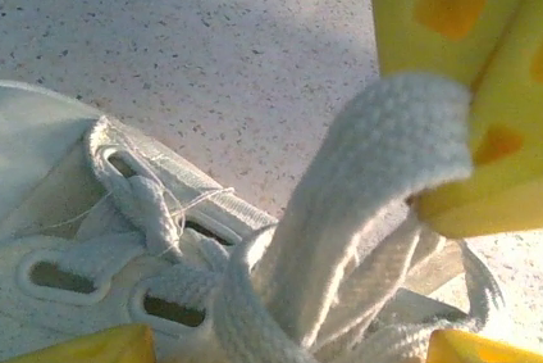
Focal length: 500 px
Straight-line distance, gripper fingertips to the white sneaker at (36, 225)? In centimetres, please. 8.1
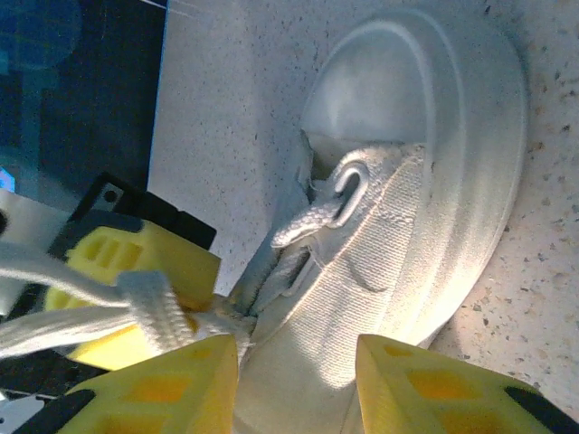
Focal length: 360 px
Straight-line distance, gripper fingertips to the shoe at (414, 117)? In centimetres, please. 7.7
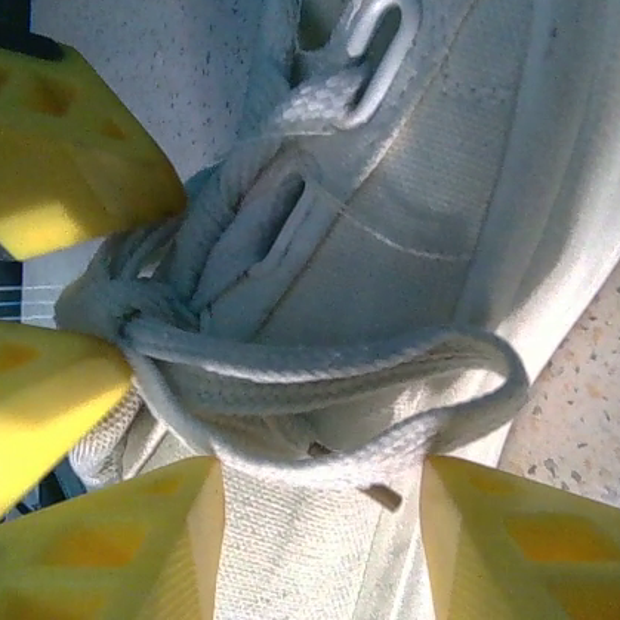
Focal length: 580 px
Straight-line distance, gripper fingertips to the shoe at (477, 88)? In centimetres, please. 6.6
